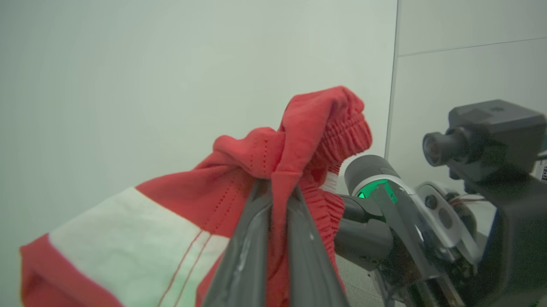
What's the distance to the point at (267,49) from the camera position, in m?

0.648 m

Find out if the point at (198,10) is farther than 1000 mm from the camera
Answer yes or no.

no

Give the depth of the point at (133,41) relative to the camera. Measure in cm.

43.9 cm

